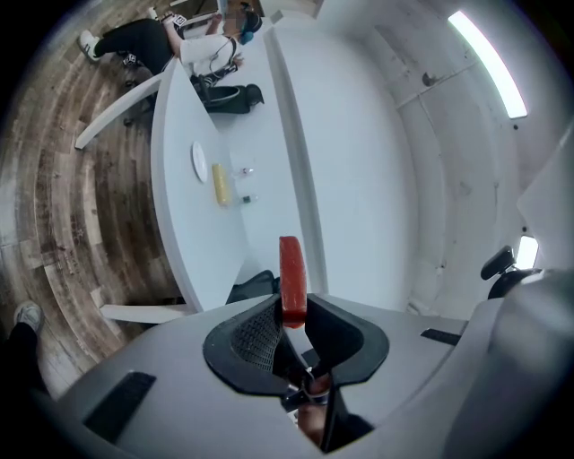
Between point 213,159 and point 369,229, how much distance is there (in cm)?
156.1

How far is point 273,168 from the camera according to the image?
4.181 ft

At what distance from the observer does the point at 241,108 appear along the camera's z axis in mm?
954

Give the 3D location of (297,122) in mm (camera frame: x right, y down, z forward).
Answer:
(76, -1110, 1203)

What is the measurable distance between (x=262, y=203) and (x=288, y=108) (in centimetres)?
110.2

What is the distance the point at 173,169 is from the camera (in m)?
0.31

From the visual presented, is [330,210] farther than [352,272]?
No

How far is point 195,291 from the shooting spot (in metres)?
0.31

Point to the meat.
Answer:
(291, 276)

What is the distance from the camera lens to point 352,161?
49.34 inches

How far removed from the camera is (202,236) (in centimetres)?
44.2

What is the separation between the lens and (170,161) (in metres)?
0.29

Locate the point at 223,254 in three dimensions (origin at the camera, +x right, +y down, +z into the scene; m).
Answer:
(-0.328, 0.128, 0.626)

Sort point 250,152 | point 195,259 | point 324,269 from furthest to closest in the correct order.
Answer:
1. point 324,269
2. point 250,152
3. point 195,259

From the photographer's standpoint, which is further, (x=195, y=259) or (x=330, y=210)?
(x=330, y=210)

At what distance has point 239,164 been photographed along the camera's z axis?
120.8 centimetres

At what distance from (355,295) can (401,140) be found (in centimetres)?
215.6

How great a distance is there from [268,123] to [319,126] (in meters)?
0.53
